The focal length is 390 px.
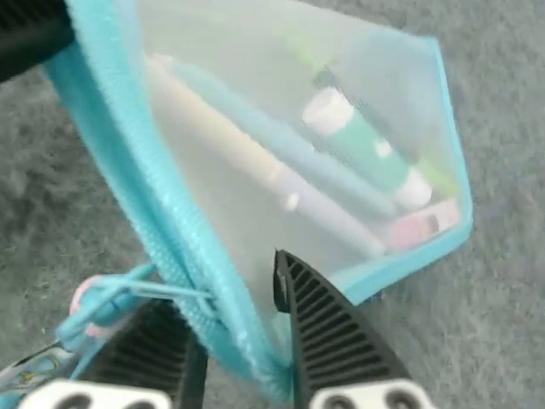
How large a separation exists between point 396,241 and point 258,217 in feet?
0.267

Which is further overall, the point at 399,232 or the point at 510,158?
the point at 510,158

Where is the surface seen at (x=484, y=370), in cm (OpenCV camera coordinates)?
(12.5, 9.7, 23.1)

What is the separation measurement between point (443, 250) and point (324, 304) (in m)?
0.148

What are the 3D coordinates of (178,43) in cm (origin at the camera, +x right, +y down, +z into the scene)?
(-4.8, -8.2, 20.3)

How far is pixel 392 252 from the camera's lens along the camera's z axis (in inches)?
8.54

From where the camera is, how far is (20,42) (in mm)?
106

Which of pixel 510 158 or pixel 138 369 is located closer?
pixel 138 369

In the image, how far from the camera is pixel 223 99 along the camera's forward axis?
0.661 feet

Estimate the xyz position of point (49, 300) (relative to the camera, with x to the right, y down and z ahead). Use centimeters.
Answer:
(-9.7, 4.2, 17.4)

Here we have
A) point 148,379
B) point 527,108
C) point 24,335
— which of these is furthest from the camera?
point 527,108

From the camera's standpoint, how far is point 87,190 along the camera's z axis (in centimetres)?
18.7

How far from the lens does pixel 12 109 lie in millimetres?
185

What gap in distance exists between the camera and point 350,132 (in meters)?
0.223

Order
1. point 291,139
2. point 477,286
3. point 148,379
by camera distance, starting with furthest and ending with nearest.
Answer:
point 477,286 → point 291,139 → point 148,379

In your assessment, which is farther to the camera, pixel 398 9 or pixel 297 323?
pixel 398 9

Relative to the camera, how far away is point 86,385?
0.075 m

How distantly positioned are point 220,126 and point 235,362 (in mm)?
123

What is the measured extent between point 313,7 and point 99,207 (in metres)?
0.176

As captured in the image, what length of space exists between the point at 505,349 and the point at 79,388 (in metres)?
0.249

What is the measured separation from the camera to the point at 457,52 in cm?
29.2

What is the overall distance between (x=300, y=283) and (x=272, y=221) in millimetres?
79

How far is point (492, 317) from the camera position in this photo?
0.797 feet
